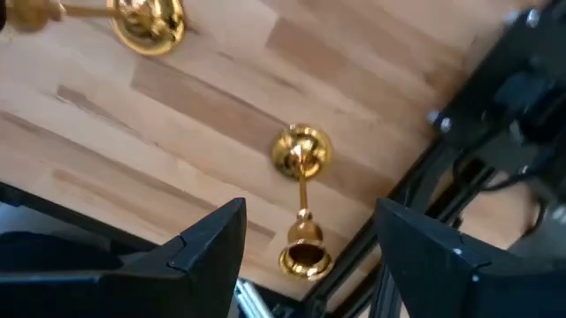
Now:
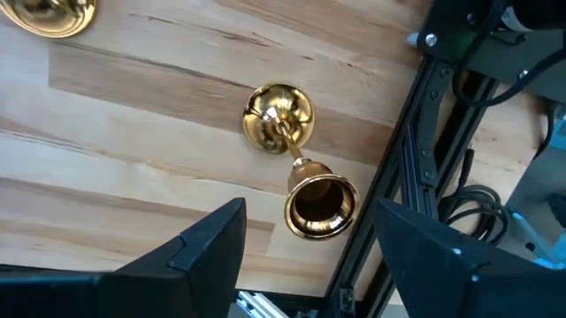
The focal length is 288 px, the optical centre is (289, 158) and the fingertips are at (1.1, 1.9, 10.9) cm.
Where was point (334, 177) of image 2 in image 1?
[319, 246]
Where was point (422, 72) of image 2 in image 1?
[431, 148]
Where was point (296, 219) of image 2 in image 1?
[286, 262]
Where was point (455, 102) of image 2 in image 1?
[452, 180]
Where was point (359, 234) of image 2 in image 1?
[346, 258]
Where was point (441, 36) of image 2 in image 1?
[454, 127]
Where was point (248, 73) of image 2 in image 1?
[286, 112]
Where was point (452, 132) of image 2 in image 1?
[445, 203]
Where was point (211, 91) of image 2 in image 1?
[253, 119]
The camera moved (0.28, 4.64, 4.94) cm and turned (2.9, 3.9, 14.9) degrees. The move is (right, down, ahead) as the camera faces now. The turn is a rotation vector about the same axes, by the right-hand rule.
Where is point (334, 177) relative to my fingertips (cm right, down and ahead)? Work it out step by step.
Match in image 1: (319, 246)
Lens distortion: small
Without the rotation = (319, 246) rotated by (-2.9, -3.9, -14.9) degrees = (323, 253)
Shift in y = 253 - 177 = 76 px
Pixels from centre = 253 - 158 = 95 px
Depth = (focal length · move down - pixels from centre · move ahead) / shift = (288 · 4.64 - 95 · 4.94) / 76 = (1336.32 - 469.3) / 76 = 867.02 / 76 = 11.4 cm
Right of the camera = (x - centre x) · depth / focal length = (334 - 289) · 11.4 / 288 = 1.8 cm
Down from the camera = (y - centre y) · depth / focal length = (177 - 158) · 11.4 / 288 = 0.8 cm
From the fingertips = (right, down, depth) - fingertips = (1.8, 0.8, 11.4) - (1.1, 1.9, 10.9) = (0.7, -1.1, 0.5) cm
Between the fingers? maybe
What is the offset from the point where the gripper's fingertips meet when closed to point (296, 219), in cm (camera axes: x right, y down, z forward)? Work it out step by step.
Match in image 1: (286, 262)
Lens distortion: small
Without the rotation = (286, 262) rotated by (-2.9, -3.9, -14.9) degrees = (296, 278)
Shift in y = 278 - 219 = 59 px
Pixels from centre = 278 - 158 = 120 px
Depth = (focal length · move down - pixels from centre · move ahead) / shift = (288 · 4.64 - 120 · 4.94) / 59 = (1336.32 - 592.8) / 59 = 743.52 / 59 = 12.6 cm
Right of the camera = (x - centre x) · depth / focal length = (296 - 289) · 12.6 / 288 = 0.3 cm
Down from the camera = (y - centre y) · depth / focal length = (219 - 158) · 12.6 / 288 = 2.7 cm
From the fingertips = (right, down, depth) - fingertips = (0.3, 2.7, 12.6) - (1.1, 1.9, 10.9) = (-0.8, 0.8, 1.7) cm
Between the fingers? maybe
